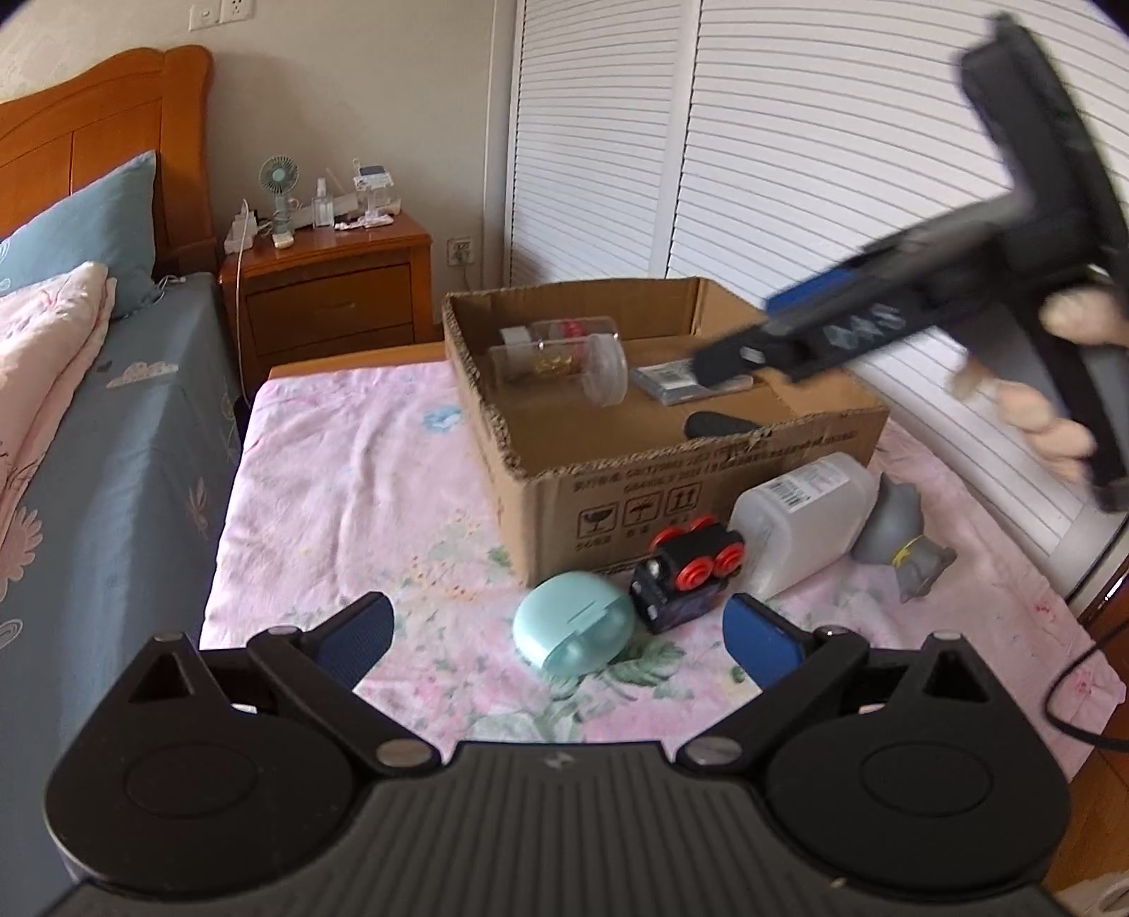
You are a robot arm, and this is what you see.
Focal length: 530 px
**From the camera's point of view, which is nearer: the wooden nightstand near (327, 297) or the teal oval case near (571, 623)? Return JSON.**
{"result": "teal oval case"}

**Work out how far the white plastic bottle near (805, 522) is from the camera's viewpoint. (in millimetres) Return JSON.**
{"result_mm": 237}

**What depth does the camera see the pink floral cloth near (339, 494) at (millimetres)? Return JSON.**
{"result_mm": 315}

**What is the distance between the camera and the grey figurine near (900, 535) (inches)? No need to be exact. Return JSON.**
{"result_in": 10}

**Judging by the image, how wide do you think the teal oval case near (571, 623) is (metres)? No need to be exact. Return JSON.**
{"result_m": 0.06}

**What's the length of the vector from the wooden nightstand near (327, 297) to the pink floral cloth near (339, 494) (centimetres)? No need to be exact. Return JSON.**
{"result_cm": 86}

